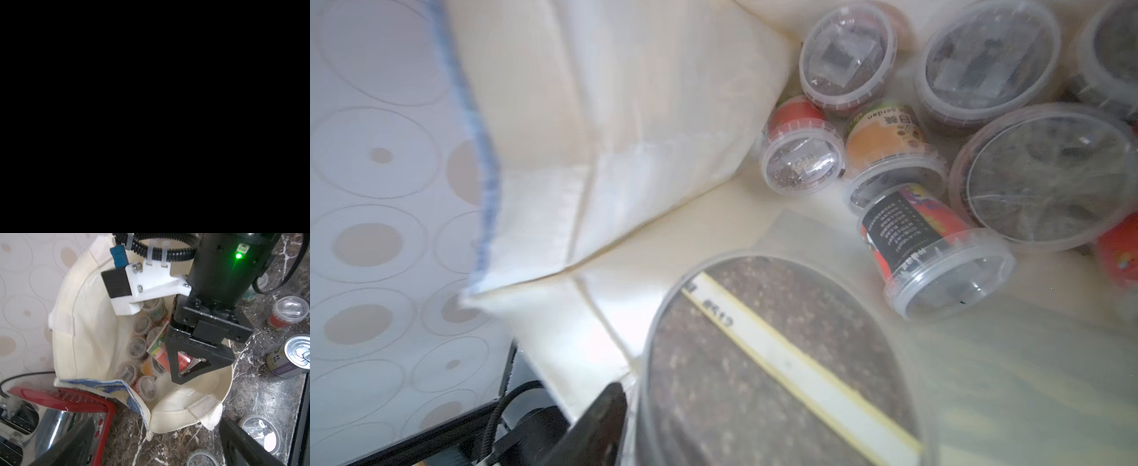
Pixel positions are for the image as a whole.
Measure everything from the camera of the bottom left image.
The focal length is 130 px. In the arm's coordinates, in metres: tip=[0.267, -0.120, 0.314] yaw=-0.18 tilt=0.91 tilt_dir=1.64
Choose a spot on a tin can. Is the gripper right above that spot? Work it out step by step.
Tin can: at (298, 358)
Where the gripper would land: (178, 416)
Offset right in the image ≈ 0.239 m
Offset up in the image ≈ 0.099 m
Image right, in the arm's axes = (cos(yaw), sin(yaw)) = (cos(-0.18), sin(-0.18)) = (0.984, -0.179)
Image up, in the arm's axes = (-sin(yaw), cos(yaw)) = (0.179, 0.984)
Move = offset right * image right + offset up * image up = 0.239 * (0.984, -0.179) + 0.099 * (0.179, 0.984) = (0.253, 0.055) m
New position = tip + move = (0.267, -0.120) + (0.253, 0.055) = (0.520, -0.065) m
Distance to move = sqrt(0.253^2 + 0.055^2) = 0.259 m
Lined up (within 0.02 m)? 0.259 >= 0.02, so no
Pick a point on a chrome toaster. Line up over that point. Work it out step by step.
Chrome toaster: at (33, 424)
Where the gripper would land: (178, 416)
Offset right in the image ≈ -0.306 m
Offset up in the image ≈ -0.019 m
Image right, in the arm's axes = (cos(yaw), sin(yaw)) = (cos(-0.18), sin(-0.18)) = (0.984, -0.179)
Image up, in the arm's axes = (-sin(yaw), cos(yaw)) = (0.179, 0.984)
Move = offset right * image right + offset up * image up = -0.306 * (0.984, -0.179) + (-0.019) * (0.179, 0.984) = (-0.305, 0.036) m
New position = tip + move = (0.267, -0.120) + (-0.305, 0.036) = (-0.038, -0.084) m
Distance to move = sqrt((-0.305)^2 + 0.036^2) = 0.307 m
Lined up before moving (within 0.02 m)? 0.307 >= 0.02, so no
